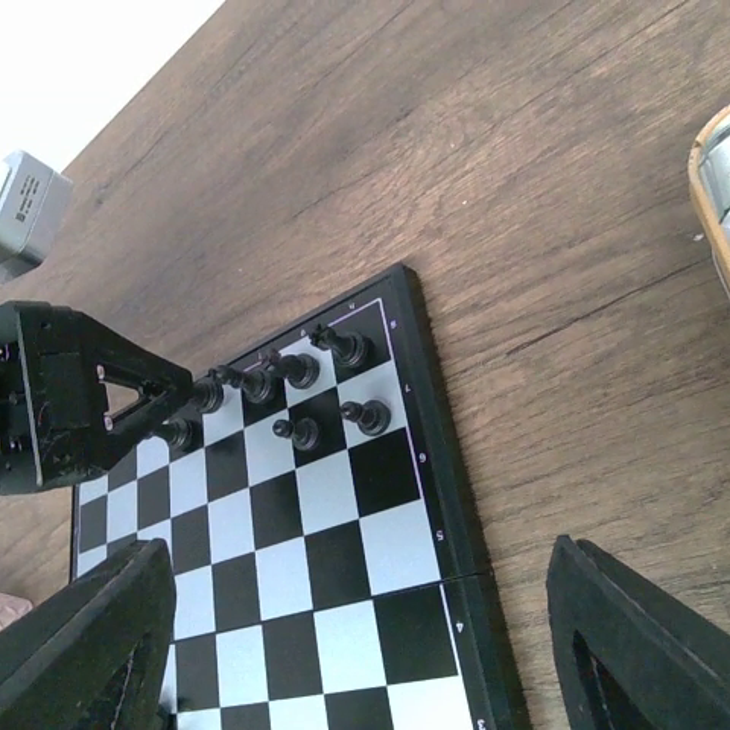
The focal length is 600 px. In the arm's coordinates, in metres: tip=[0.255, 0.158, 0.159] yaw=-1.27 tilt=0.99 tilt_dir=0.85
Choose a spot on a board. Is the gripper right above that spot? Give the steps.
Board: at (338, 599)
Going straight down, the gripper lands at: (622, 584)
Error right in the image ≈ -0.110 m
Error up in the image ≈ -0.007 m
Image right, in the arm's axes = (cos(yaw), sin(yaw)) = (cos(-1.27), sin(-1.27)) = (0.296, -0.955)
Image up, in the arm's axes = (-sin(yaw), cos(yaw)) = (0.955, 0.296)
Move = error right * image right + error up * image up = -0.110 * (0.296, -0.955) + (-0.007) * (0.955, 0.296) = (-0.039, 0.103) m
Target = tip + move = (0.255, 0.158) + (-0.039, 0.103) = (0.216, 0.261) m
Distance to move = sqrt((-0.039)^2 + 0.103^2) = 0.110 m
Lined up (within 0.02 m)? 0.110 >= 0.02, so no
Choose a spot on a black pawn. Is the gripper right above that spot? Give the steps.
Black pawn: at (371, 417)
Going straight down, the gripper lands at: (622, 584)
Error right in the image ≈ -0.085 m
Error up in the image ≈ 0.067 m
Image right, in the arm's axes = (cos(yaw), sin(yaw)) = (cos(-1.27), sin(-1.27)) = (0.296, -0.955)
Image up, in the arm's axes = (-sin(yaw), cos(yaw)) = (0.955, 0.296)
Move = error right * image right + error up * image up = -0.085 * (0.296, -0.955) + 0.067 * (0.955, 0.296) = (0.039, 0.101) m
Target = tip + move = (0.255, 0.158) + (0.039, 0.101) = (0.294, 0.259) m
Distance to move = sqrt(0.039^2 + 0.101^2) = 0.108 m
Lined up (within 0.02 m)? 0.108 >= 0.02, so no
